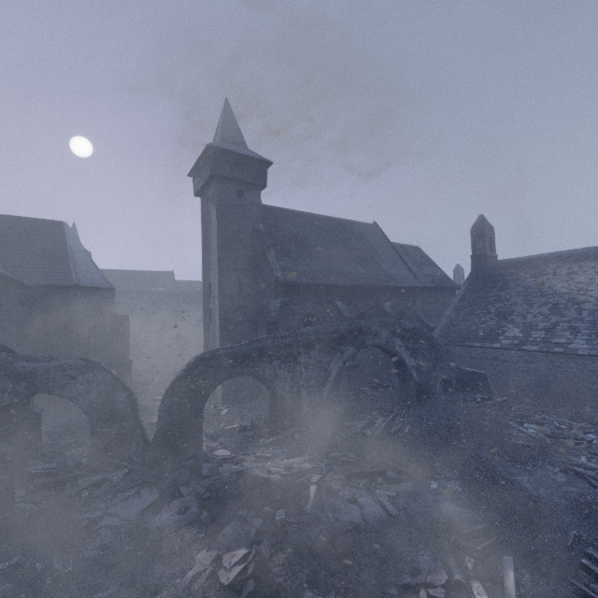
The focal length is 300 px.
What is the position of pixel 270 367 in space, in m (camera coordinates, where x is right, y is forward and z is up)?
(-1.17, 12.28, -2.82)

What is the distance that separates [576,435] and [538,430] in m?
1.16

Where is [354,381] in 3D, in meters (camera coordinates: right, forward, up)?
(3.32, 17.88, -4.94)

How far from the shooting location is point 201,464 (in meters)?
9.55

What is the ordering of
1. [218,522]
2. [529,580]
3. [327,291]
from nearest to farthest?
[529,580] < [218,522] < [327,291]

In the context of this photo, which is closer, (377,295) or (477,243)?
(377,295)

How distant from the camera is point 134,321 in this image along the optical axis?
34625 millimetres

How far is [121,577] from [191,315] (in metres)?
34.7

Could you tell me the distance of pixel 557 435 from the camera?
11.8 metres

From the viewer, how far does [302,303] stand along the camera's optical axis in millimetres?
17969

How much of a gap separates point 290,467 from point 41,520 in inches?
266

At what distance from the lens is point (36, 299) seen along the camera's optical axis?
1775 centimetres

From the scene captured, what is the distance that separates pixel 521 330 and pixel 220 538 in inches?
776

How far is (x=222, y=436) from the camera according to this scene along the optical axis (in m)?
12.5

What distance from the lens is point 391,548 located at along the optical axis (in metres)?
6.22

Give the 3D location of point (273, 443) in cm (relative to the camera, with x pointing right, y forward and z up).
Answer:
(-102, 1183, -571)

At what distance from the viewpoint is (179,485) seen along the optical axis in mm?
8695

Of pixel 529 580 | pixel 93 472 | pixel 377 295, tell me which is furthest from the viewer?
pixel 377 295

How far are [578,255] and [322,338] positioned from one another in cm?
1940

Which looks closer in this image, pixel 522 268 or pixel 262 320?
pixel 262 320

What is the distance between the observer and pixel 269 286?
17.4 metres

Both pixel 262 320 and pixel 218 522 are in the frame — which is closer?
pixel 218 522

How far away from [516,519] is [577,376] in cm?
1280
